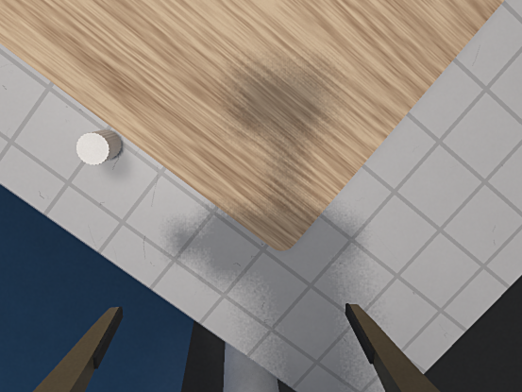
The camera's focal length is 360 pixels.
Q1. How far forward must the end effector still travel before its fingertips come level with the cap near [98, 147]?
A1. Approximately 83 millimeters.

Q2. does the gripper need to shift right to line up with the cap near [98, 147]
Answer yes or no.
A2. no

